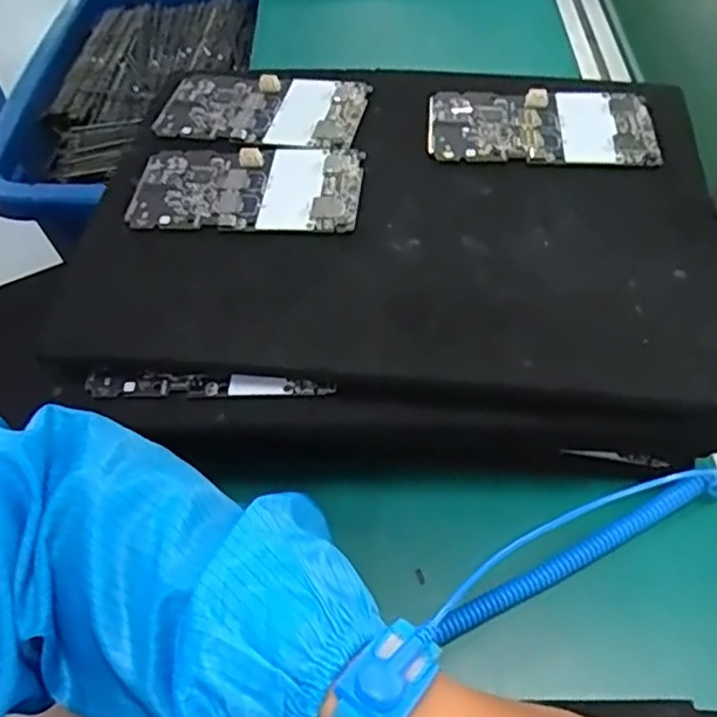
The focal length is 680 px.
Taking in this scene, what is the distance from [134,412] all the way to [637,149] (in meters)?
0.315

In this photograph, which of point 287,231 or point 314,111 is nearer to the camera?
point 287,231

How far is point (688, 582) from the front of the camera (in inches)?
13.79

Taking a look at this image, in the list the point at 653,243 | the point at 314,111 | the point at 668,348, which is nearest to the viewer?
the point at 668,348

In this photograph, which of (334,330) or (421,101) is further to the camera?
(421,101)

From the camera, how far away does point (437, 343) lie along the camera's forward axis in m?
0.326

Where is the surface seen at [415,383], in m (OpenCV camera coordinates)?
(0.027, 0.012, 0.317)

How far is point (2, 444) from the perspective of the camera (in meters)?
0.283

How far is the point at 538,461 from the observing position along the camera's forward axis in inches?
14.29

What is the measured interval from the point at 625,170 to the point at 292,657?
312 millimetres

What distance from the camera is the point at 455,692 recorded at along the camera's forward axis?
0.808ft

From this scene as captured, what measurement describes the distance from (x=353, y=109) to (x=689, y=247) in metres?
0.211

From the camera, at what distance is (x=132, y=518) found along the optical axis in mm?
292

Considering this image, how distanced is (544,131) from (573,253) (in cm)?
9.2

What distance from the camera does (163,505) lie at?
29.7 cm

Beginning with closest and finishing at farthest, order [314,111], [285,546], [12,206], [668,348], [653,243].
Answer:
[285,546]
[668,348]
[653,243]
[314,111]
[12,206]

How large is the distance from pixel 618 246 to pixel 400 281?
11.5 cm

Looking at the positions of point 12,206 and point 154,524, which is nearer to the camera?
point 154,524

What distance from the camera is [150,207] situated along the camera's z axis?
384mm

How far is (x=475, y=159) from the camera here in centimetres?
39.5

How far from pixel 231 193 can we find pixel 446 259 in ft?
0.420

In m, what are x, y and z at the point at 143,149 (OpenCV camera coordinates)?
(-0.132, -0.128, 0.415)

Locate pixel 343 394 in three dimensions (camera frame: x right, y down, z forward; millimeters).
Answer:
(-7, 17, 331)
